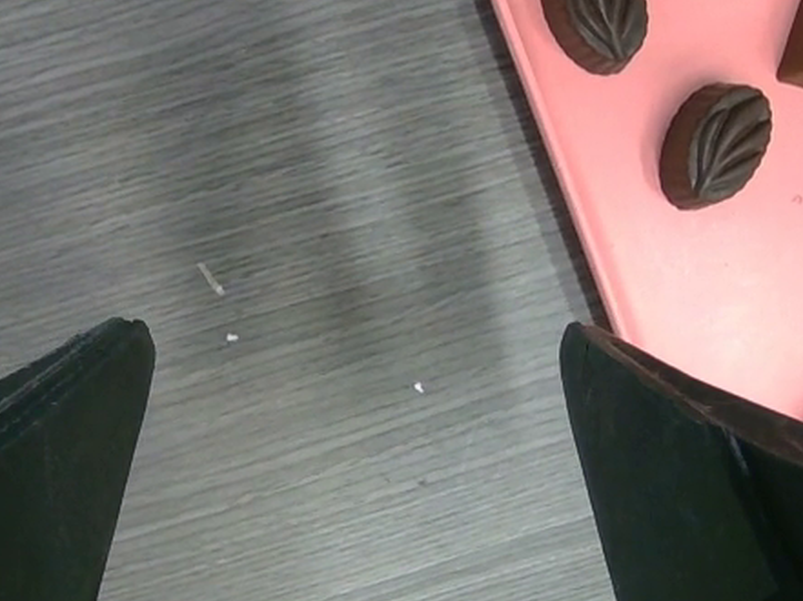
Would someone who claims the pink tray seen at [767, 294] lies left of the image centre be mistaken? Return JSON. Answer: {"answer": "yes"}
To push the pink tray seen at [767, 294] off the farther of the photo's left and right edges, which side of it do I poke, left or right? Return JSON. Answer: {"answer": "right"}
